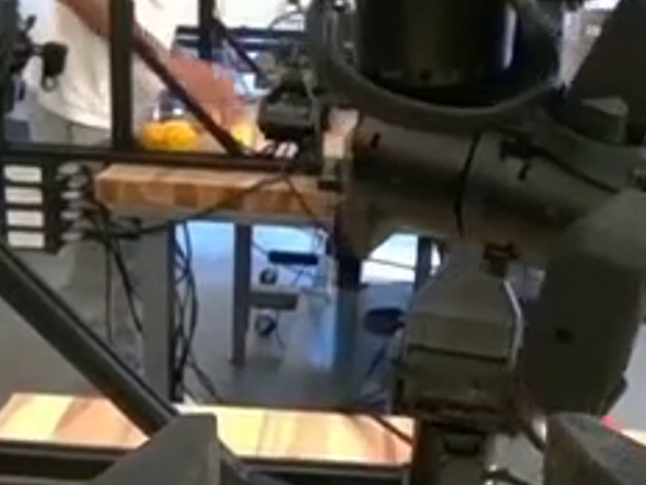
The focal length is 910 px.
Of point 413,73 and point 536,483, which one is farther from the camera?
point 536,483

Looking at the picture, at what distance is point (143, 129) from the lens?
5.978 feet

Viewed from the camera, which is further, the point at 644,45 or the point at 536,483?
the point at 536,483

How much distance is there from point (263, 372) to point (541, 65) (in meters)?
2.337

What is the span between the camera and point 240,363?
2.656m

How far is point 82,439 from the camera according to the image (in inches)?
27.18

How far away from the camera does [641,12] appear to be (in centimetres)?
28.0

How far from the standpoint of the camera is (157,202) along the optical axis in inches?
64.12

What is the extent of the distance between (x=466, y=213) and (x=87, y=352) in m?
0.320

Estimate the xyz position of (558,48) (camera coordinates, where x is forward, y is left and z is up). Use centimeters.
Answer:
(31.3, -8.0, 6.5)

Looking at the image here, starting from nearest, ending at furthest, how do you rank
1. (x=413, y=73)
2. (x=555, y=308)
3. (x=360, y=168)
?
1. (x=555, y=308)
2. (x=413, y=73)
3. (x=360, y=168)

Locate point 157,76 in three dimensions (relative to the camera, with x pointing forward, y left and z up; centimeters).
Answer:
(172.9, 31.1, 31.0)

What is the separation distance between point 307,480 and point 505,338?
194mm

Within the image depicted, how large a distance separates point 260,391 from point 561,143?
7.326 ft

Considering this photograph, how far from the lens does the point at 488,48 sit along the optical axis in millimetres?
309

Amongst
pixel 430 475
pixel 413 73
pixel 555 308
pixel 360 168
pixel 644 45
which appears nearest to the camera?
pixel 555 308

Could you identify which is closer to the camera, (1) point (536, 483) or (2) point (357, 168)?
(2) point (357, 168)

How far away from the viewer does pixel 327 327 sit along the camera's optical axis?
9.677 feet

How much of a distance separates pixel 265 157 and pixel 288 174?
0.104 metres

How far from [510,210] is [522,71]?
48mm

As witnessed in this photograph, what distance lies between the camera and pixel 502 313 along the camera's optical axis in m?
0.535

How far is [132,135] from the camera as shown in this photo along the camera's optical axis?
1.784 metres

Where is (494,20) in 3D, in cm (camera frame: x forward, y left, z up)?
(30.5, -5.7, 7.3)
